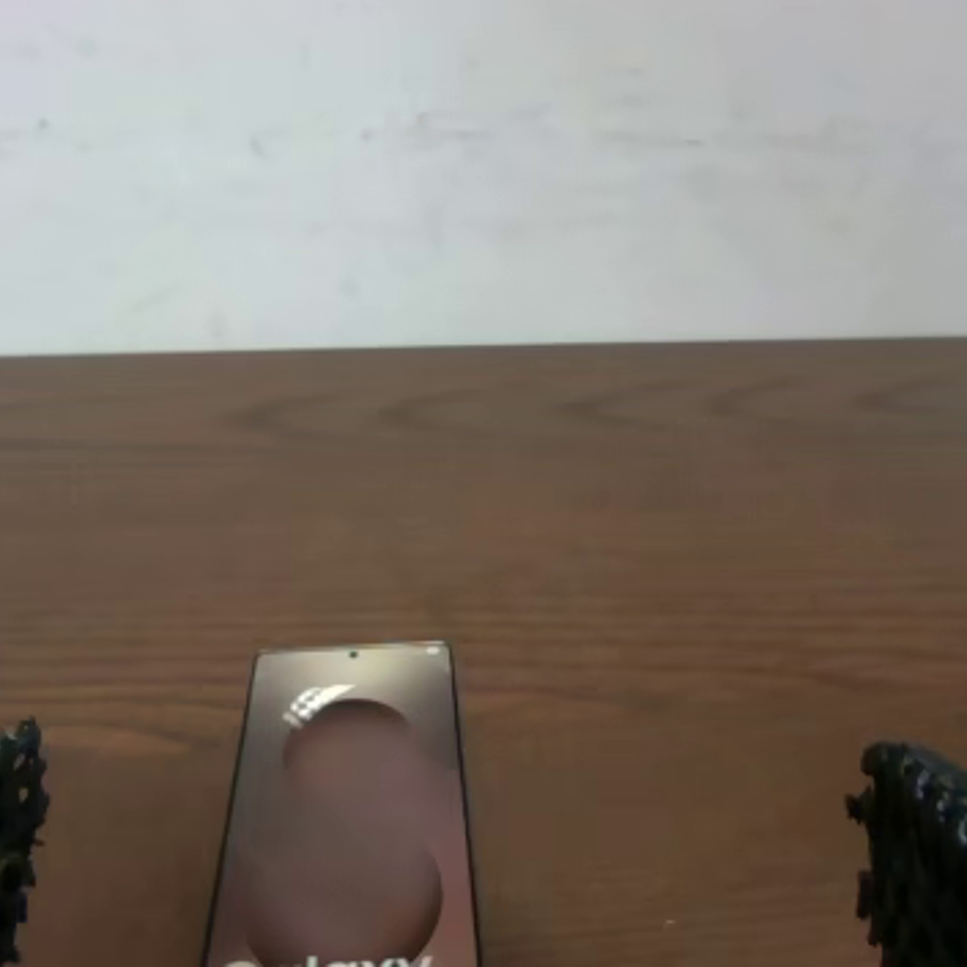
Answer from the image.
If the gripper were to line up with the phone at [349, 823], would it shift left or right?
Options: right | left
left
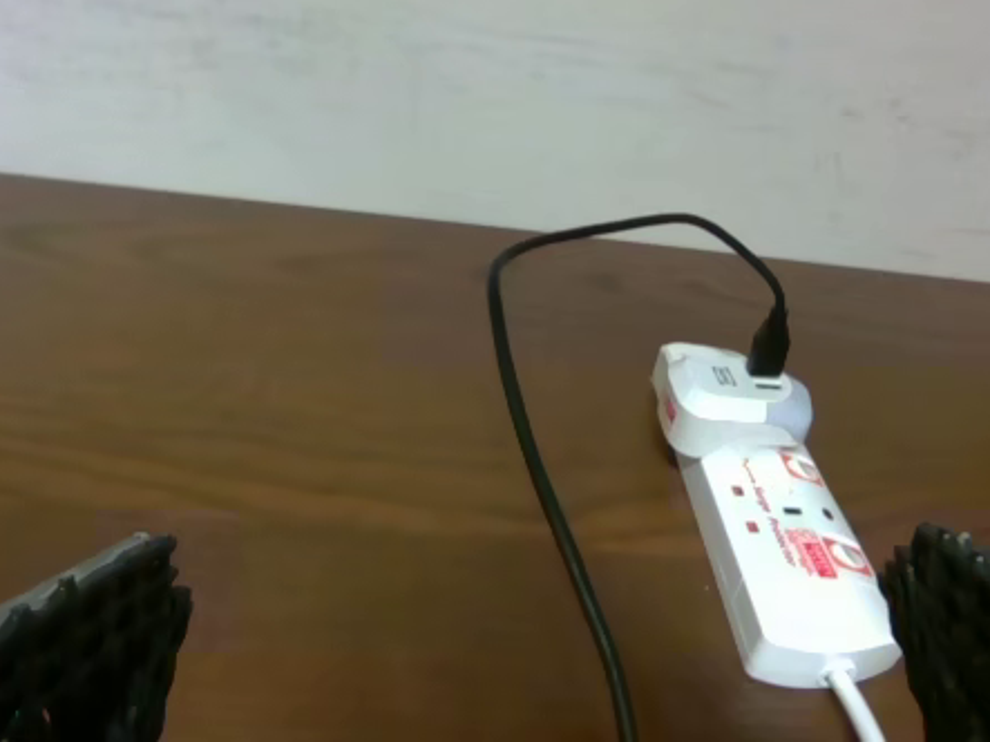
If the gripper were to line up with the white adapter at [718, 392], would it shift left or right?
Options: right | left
right
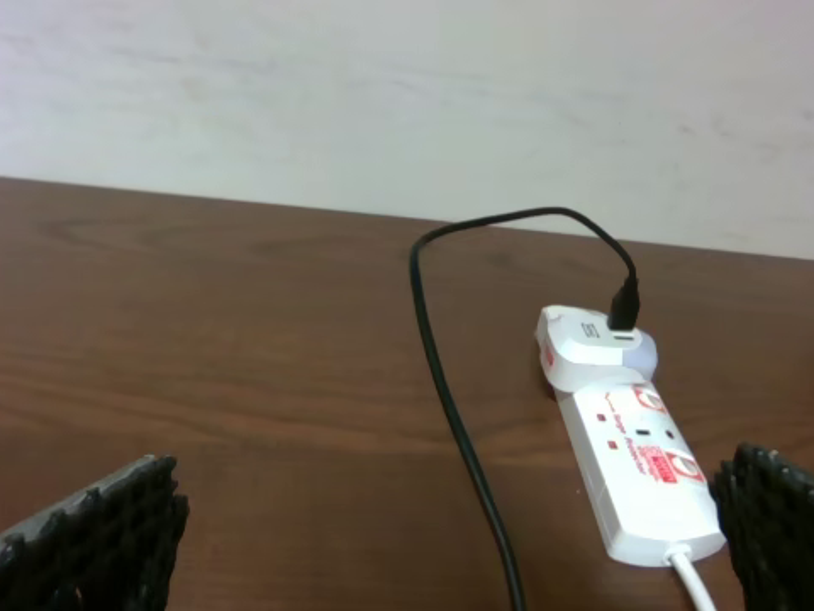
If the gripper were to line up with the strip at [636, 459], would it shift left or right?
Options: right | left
right
